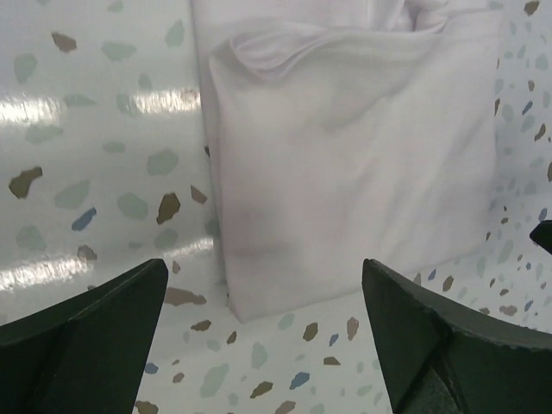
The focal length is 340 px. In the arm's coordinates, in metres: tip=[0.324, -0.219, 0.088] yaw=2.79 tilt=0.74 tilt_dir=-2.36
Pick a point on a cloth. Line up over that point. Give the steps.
Cloth: at (351, 133)
Where the gripper would land: (223, 226)
Gap right in the picture ≈ 0.095 m
Gap up in the picture ≈ 0.063 m
Picture right, in the arm's axes = (cos(yaw), sin(yaw)) = (cos(2.79), sin(2.79)) = (-0.939, 0.344)
Picture up, in the arm's axes = (-sin(yaw), cos(yaw)) = (-0.344, -0.939)
Move = gap right × picture right + gap up × picture up = 0.095 × (-0.939, 0.344) + 0.063 × (-0.344, -0.939) = (-0.111, -0.026) m
Goal = tip + move = (0.324, -0.219) + (-0.111, -0.026) = (0.213, -0.245) m
Distance to move = √((-0.111)² + (-0.026)²) = 0.114 m
Lined up already (within 0.02 m)? 0.114 ≥ 0.02, so no
